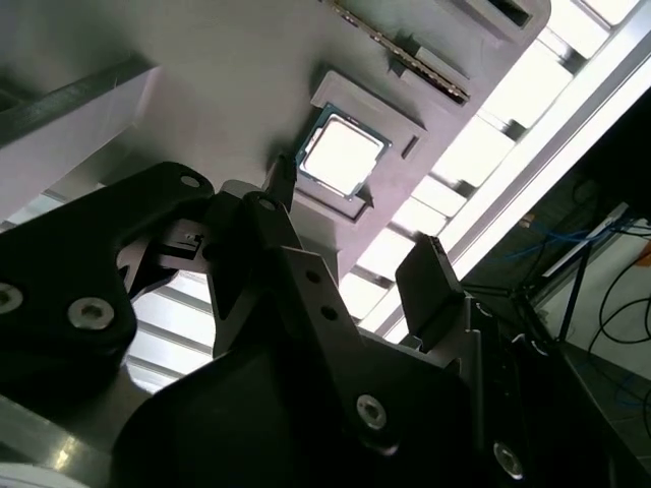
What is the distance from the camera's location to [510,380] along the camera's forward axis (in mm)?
90

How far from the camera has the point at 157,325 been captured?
0.29 meters

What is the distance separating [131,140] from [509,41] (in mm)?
184

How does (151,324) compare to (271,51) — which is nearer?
(271,51)

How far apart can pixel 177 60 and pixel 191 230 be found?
12.2cm

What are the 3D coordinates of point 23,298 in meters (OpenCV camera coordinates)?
(-0.045, 0.008, 0.059)

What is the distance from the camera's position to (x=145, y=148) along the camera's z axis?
0.21 m

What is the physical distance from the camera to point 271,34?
0.591ft

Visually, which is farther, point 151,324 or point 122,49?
point 151,324

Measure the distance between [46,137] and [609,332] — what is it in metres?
1.62

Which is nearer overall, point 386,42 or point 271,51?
point 386,42

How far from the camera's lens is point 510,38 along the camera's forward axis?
0.16 metres

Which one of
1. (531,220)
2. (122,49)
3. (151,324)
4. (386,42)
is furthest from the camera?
(531,220)

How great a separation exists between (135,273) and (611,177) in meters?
1.20

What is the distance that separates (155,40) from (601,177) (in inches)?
45.33

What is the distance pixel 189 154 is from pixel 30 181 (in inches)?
3.82

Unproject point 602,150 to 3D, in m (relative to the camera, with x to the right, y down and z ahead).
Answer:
(0.731, -0.239, 1.047)

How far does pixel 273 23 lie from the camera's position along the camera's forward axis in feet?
0.58

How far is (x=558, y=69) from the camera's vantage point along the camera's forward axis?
196 mm

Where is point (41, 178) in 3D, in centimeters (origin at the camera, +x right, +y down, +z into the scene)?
(-8.9, -2.0, 12.5)

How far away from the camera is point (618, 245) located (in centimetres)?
112.3

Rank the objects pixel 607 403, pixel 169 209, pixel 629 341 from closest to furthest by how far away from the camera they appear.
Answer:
pixel 169 209 → pixel 629 341 → pixel 607 403

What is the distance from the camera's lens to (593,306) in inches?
49.48
